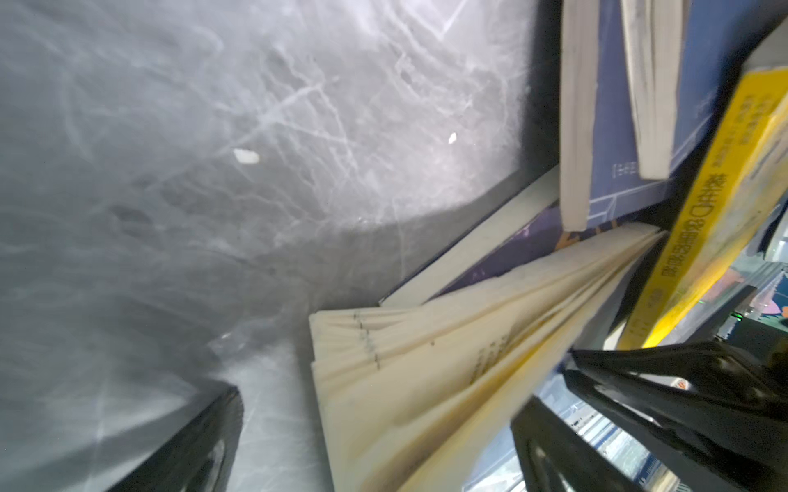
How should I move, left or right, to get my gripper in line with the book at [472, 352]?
right
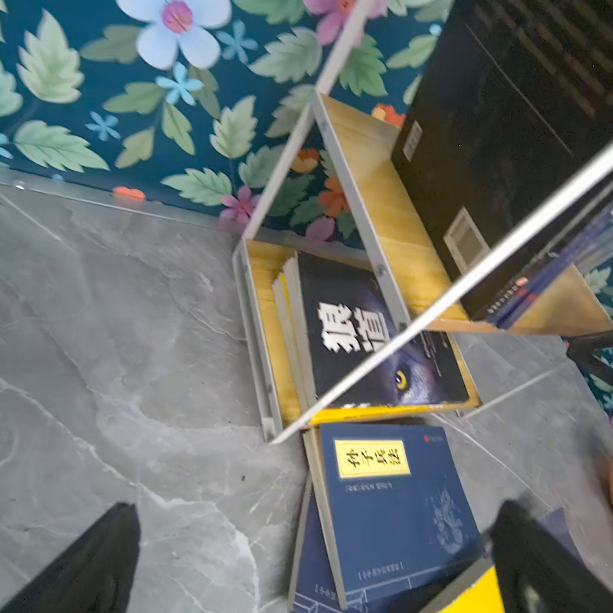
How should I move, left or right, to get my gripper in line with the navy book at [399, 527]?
right
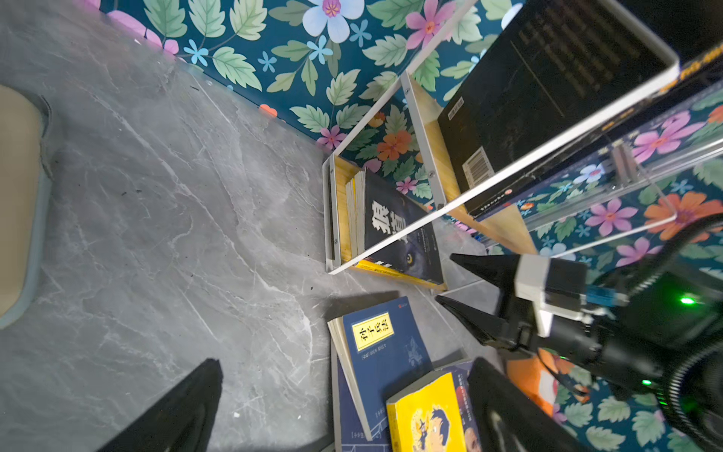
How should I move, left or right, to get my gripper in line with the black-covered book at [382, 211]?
right
